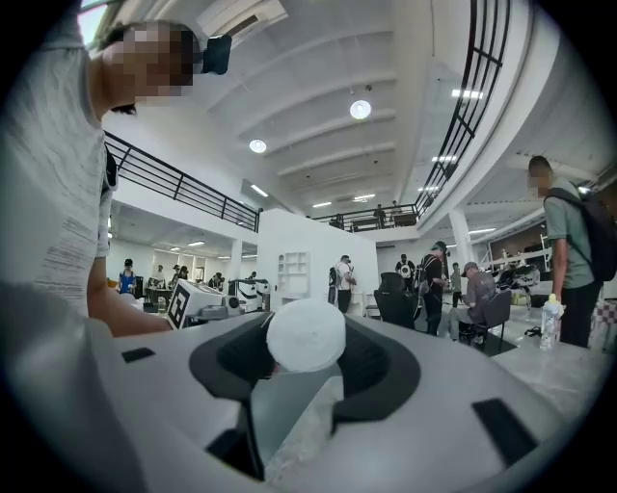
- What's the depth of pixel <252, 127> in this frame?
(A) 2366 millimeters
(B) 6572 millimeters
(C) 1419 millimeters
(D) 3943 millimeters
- D
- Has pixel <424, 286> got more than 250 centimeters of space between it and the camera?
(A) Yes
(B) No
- B
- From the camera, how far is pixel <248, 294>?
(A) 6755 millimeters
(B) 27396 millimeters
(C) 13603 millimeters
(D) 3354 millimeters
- D
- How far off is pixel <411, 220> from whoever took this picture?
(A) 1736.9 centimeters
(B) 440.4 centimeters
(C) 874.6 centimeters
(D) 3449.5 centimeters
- B
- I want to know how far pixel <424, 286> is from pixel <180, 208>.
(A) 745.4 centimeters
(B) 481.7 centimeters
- B
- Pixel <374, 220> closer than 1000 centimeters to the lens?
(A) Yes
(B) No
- A
